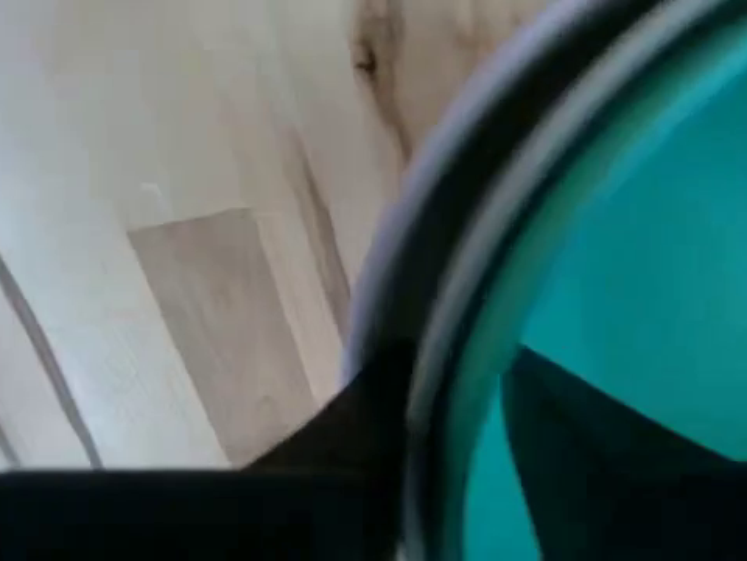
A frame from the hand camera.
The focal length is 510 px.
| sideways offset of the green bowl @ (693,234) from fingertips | Right: 0.06 metres |
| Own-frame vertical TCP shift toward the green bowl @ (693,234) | Up |
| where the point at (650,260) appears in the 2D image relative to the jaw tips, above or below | Above |
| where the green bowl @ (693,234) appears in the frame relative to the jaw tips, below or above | Above |
